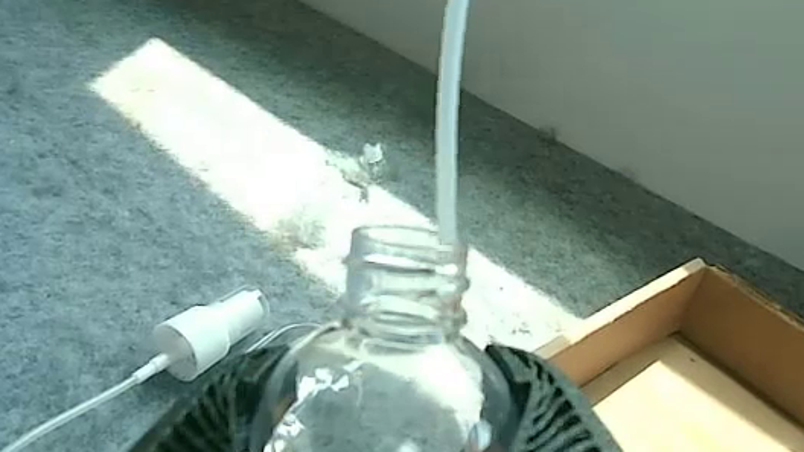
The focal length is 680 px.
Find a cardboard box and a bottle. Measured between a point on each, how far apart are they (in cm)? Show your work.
Cardboard box: at (743, 417), depth ≈ 29.8 cm
Bottle: at (384, 420), depth ≈ 10.0 cm
Difference in the image plane ≈ 15.8 cm
Depth difference = 29.8 - 10.0 = 19.8 cm
Straight-line distance = √(difference in the image plane² + depth difference²) = √(15.8² + 19.8²) = 25.3 cm
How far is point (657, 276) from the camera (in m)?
0.38
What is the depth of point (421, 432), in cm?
9.9
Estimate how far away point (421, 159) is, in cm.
42.7
